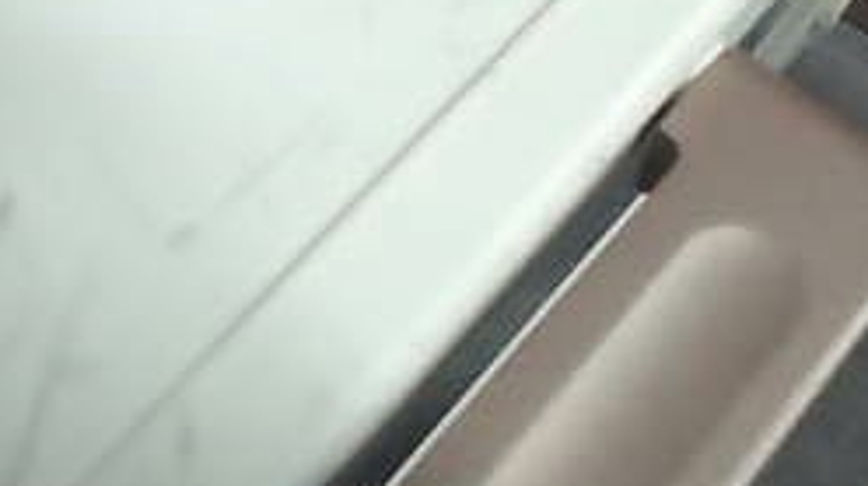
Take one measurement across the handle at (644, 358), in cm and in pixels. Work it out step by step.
Actual size: about 2.2 cm
Endpoints: (562, 297), (770, 451)
Apparent size = sqrt((770 - 562)^2 + (451 - 297)^2) = 259 px
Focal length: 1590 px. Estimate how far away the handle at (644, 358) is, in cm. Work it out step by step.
Distance from the camera = focal length * actual size / apparent size = 1590 * 2.2 / 259 = 13.5 cm
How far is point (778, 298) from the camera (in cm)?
14.3
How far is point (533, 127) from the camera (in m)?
0.130
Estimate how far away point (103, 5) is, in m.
0.128
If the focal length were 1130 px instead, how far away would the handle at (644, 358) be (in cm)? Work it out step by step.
Distance from the camera = focal length * actual size / apparent size = 1130 * 2.2 / 259 = 9.6 cm
